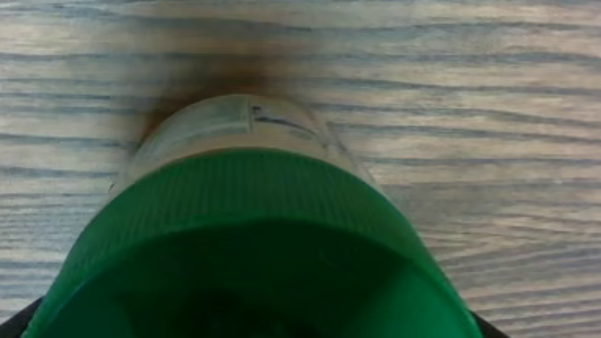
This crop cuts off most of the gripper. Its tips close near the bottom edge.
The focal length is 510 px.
Q1. gripper to the green-lidded jar at pixel [251, 304] move?? left right up down fwd back
Use metres.
A1. left: 0.000 / up: 0.026 / back: 0.023

